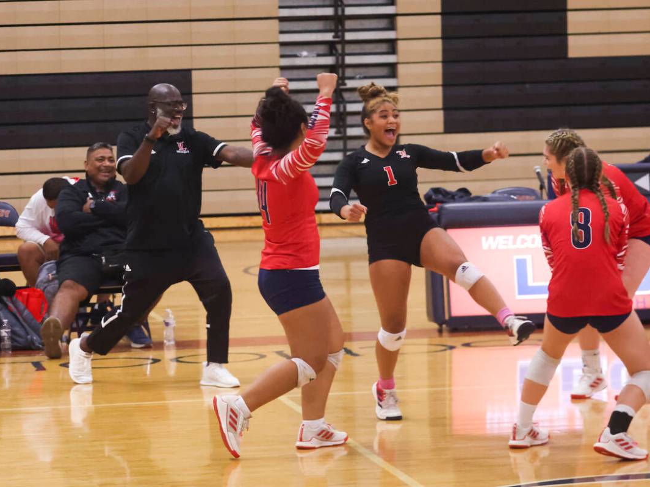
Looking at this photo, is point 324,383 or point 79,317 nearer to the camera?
point 324,383

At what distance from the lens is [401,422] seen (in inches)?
383

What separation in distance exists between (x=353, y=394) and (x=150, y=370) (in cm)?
223

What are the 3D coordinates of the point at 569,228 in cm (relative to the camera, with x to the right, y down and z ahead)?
(101, -6, 817)

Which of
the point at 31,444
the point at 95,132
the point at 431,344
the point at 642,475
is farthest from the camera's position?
the point at 95,132

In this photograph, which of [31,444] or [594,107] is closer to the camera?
[31,444]

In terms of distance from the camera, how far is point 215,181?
32.4 metres

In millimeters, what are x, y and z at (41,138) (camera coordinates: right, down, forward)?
(-4529, -1685, 31608)

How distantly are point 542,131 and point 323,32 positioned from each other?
4.02 metres

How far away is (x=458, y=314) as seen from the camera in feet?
48.9

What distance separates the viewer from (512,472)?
781 centimetres

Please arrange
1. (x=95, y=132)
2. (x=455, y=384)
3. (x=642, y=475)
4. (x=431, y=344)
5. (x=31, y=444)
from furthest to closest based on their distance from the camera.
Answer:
(x=95, y=132)
(x=431, y=344)
(x=455, y=384)
(x=31, y=444)
(x=642, y=475)

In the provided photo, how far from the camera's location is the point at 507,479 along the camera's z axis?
760cm

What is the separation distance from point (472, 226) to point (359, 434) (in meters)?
5.69

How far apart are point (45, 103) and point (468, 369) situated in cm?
2020

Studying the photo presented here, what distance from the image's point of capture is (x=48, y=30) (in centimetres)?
3146

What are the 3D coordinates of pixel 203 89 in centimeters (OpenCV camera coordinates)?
(-197, -249, 3213)

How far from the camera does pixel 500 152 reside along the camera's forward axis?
31.0 ft

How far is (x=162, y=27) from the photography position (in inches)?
1255

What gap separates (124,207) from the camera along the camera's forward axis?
544 inches

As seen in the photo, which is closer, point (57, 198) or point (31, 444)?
point (31, 444)

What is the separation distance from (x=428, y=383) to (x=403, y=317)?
6.34 ft

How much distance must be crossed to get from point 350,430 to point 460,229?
5513 millimetres
